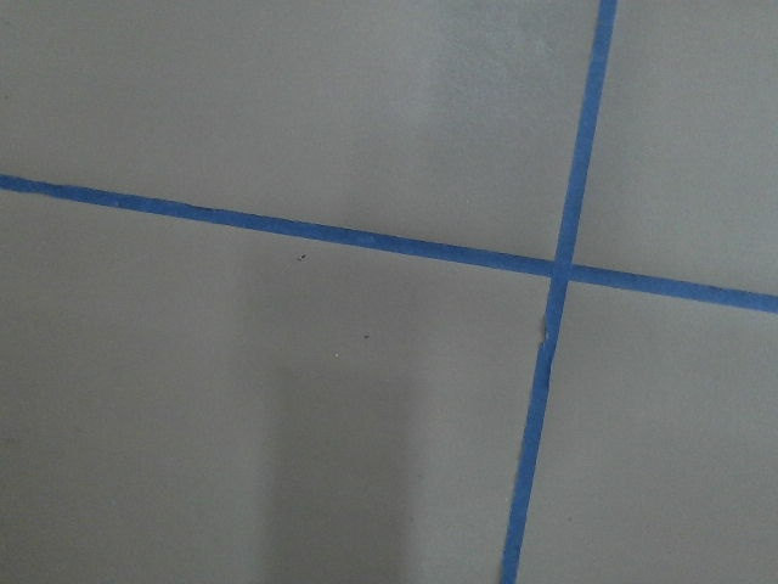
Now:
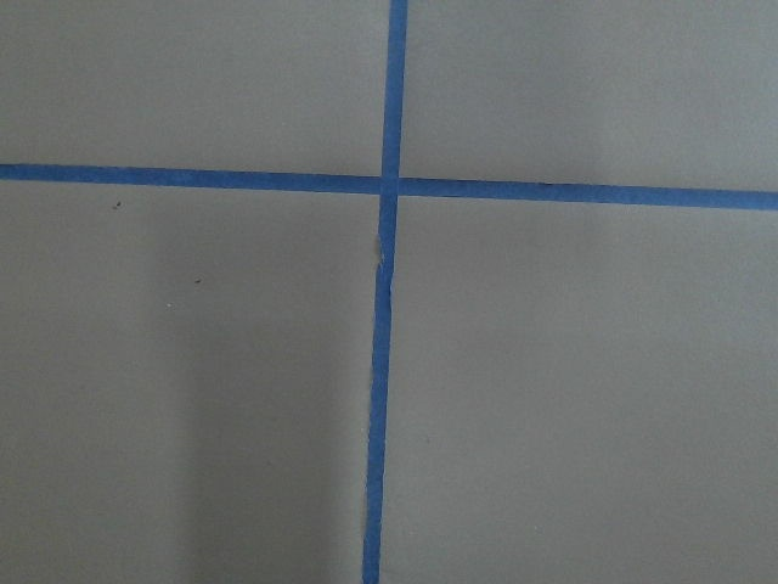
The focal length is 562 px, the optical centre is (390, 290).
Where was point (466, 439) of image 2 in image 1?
[607, 523]
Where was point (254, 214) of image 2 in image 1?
[429, 281]
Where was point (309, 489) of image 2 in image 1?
[446, 549]
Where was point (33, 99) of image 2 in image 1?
[239, 152]
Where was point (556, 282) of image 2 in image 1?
[714, 383]
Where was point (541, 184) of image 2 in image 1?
[709, 287]
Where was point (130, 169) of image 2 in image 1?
[319, 226]
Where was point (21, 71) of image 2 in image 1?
[232, 126]
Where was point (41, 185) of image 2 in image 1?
[236, 230]
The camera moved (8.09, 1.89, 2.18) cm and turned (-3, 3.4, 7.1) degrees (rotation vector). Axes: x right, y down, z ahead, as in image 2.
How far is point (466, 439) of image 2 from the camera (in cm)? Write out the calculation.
Match in image 1: (607, 523)
Lens distortion: small
Without the rotation = (607, 523) rotated by (3, -3.4, -7.1) degrees = (590, 459)
Parallax in x = 590 - 466 = 124 px
Pixels from centre = 590 - 390 = 200 px
Depth = (focal length * move right - pixels from centre * move ahead) / parallax = (562 * 8.09 - 200 * 2.18) / 124 = (4546.58 - 436) / 124 = 4110.58 / 124 = 33.1 cm
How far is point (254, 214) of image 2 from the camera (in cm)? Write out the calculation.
Match in image 1: (429, 281)
Lens distortion: small
Without the rotation = (429, 281) rotated by (3, -3.4, -7.1) degrees = (392, 249)
Parallax in x = 392 - 254 = 138 px
Pixels from centre = 392 - 390 = 2 px
Depth = (focal length * move right - pixels from centre * move ahead) / parallax = (562 * 8.09 - 2 * 2.18) / 138 = (4546.58 - 4.36) / 138 = 4542.22 / 138 = 32.9 cm
